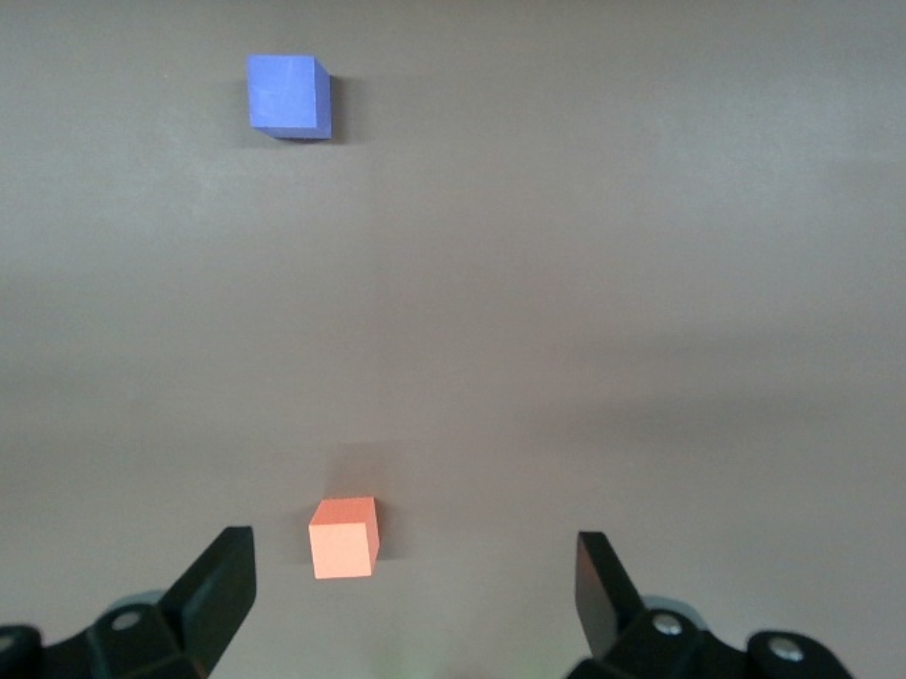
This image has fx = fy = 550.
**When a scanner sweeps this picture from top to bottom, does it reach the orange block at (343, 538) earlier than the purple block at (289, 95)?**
No

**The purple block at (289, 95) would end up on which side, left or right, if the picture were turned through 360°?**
Left

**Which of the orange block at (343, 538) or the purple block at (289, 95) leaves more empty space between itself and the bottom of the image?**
The purple block

